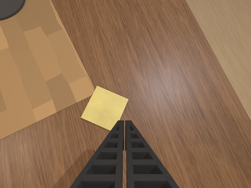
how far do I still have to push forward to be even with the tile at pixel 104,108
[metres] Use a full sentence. Looking down the gripper's axis, the fingertips are behind the tile at pixel 104,108 by 0.081 metres.
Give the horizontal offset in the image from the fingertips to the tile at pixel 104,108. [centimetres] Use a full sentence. To be in line with the tile at pixel 104,108, the fingertips should slide 3.1 centimetres to the left.
